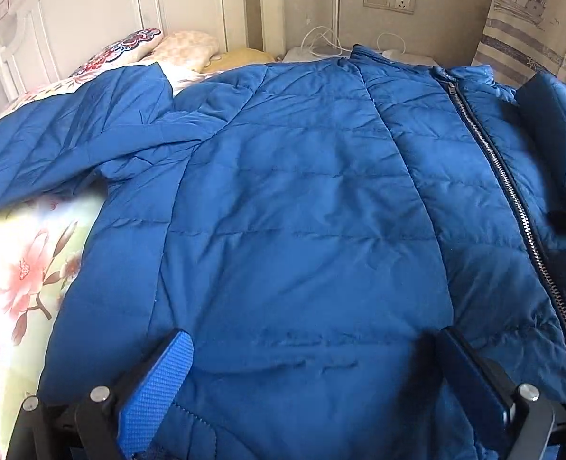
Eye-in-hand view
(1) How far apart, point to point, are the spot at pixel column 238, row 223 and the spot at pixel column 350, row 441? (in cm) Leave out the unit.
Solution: 10.6
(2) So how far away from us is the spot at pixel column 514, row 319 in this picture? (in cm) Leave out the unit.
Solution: 9.7
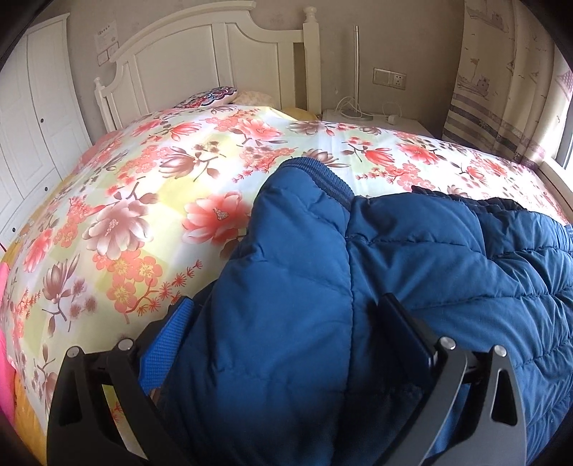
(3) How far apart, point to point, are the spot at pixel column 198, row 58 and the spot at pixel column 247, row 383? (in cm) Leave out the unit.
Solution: 130.2
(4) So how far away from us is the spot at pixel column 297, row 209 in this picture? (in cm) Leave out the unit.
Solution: 12.6
